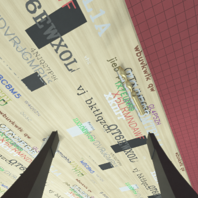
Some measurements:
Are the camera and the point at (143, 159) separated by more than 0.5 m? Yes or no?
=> No.
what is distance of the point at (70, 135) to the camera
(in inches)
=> About 10.1 in.
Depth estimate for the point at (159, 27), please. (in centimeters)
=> About 86.6 cm.
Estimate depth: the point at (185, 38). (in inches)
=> About 35.2 in.
